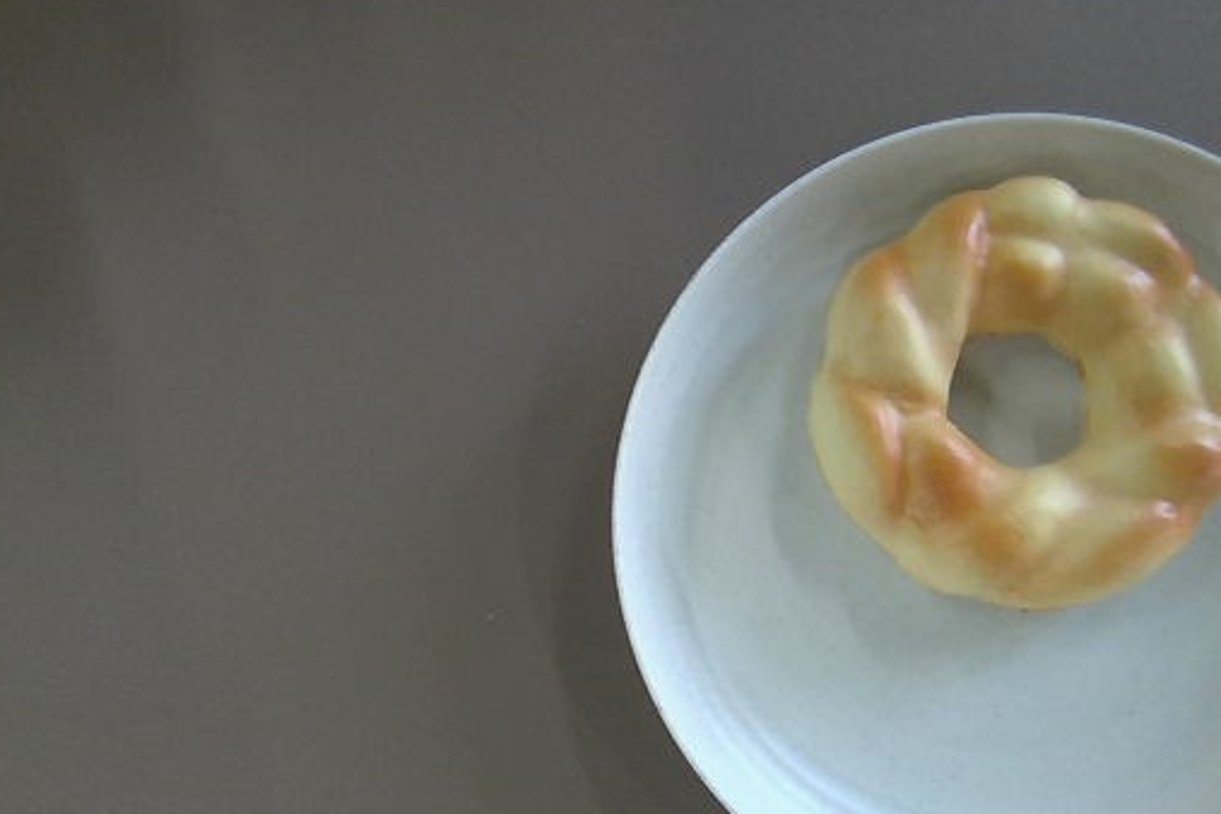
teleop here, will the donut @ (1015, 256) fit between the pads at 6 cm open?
Nope.
